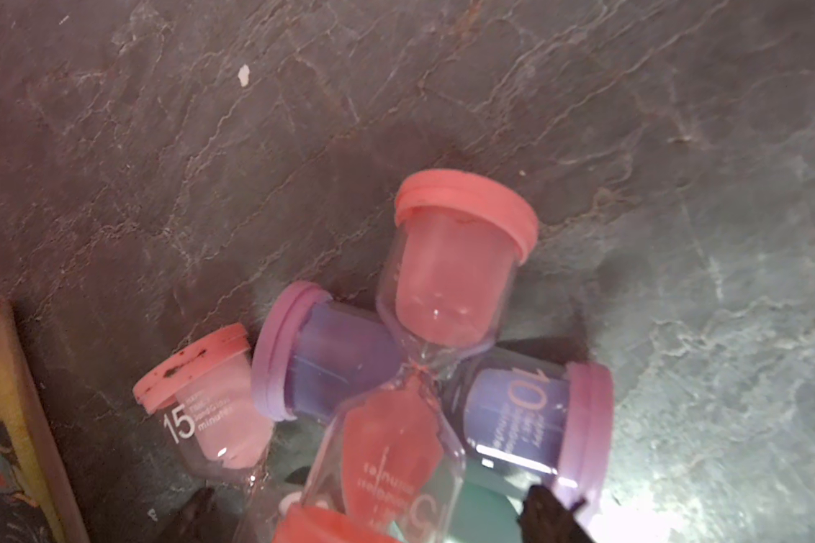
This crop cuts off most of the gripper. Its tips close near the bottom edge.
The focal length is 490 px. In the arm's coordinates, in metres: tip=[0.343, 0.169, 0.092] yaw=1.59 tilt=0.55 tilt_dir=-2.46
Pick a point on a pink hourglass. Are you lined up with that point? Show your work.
Pink hourglass: pixel (399, 443)
Spot straight below the gripper: (393, 483)
Error right in the image: about -0.001 m
Error up in the image: about 0.005 m
Image right, in the arm's axes = (cos(yaw), sin(yaw)) = (cos(1.59), sin(1.59)) = (-0.019, 1.000)
Image up, in the arm's axes = (-sin(yaw), cos(yaw)) = (-1.000, -0.019)
Move = error right * image right + error up * image up = -0.001 * (-0.019, 1.000) + 0.005 * (-1.000, -0.019) = (-0.005, -0.001) m
Goal = tip + move = (0.343, 0.169) + (-0.005, -0.001) = (0.338, 0.168) m
Length of the move = sqrt((-0.005)^2 + (-0.001)^2) = 0.005 m
Lined up (within 0.02 m)? 0.005 < 0.02, so yes
